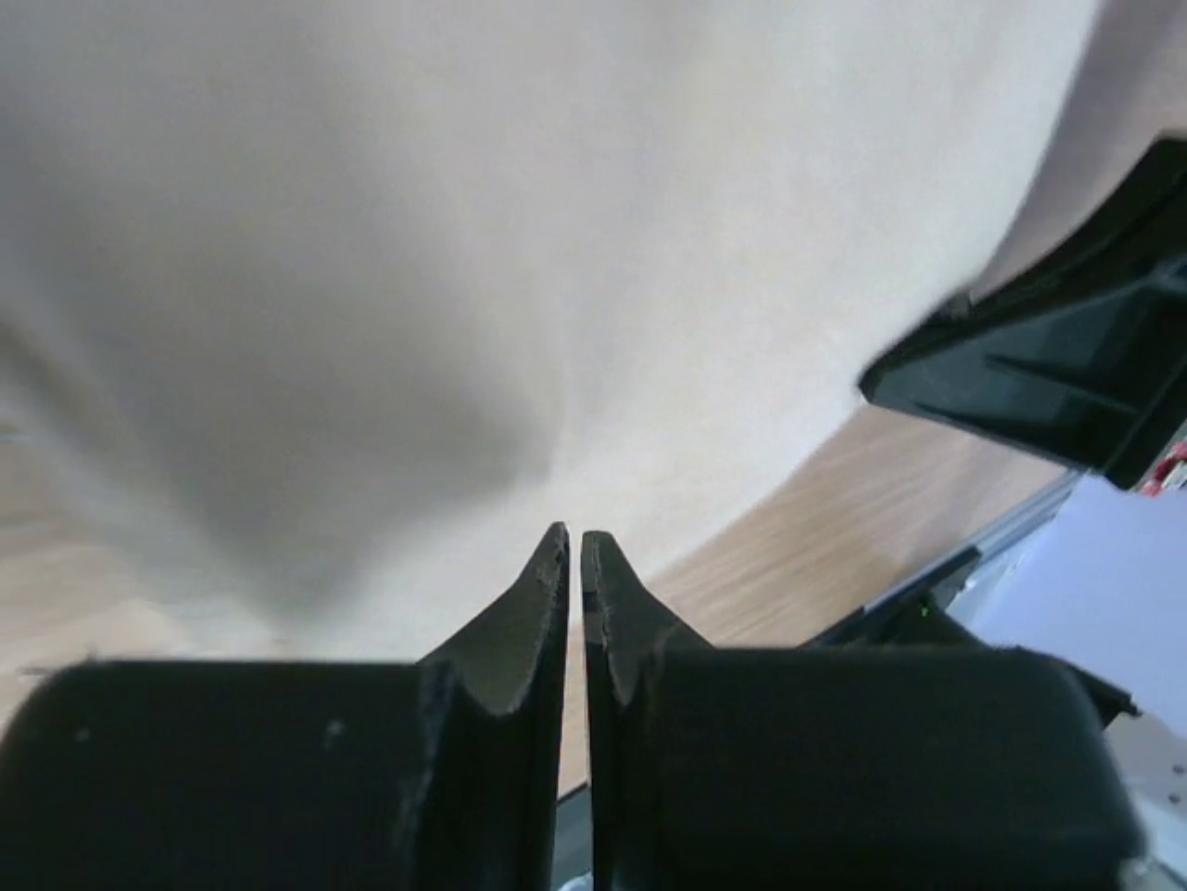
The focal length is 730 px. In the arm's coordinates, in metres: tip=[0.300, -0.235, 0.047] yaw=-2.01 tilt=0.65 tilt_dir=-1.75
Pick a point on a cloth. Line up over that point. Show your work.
Cloth: pixel (384, 286)
Going straight down, the gripper lands at: (482, 439)
Error right in the image ≈ -0.016 m
Error up in the image ≈ 0.046 m
Image right, in the arm's axes = (cos(yaw), sin(yaw)) = (cos(-2.01), sin(-2.01)) = (-0.425, -0.905)
Image up, in the arm's axes = (-sin(yaw), cos(yaw)) = (0.905, -0.425)
Move = error right × image right + error up × image up = -0.016 × (-0.425, -0.905) + 0.046 × (0.905, -0.425) = (0.048, -0.005) m
New position = tip + move = (0.300, -0.235) + (0.048, -0.005) = (0.348, -0.240) m
Distance to move = √(0.048² + (-0.005)²) = 0.048 m
Already lined up (within 0.02 m)? 0.048 ≥ 0.02, so no
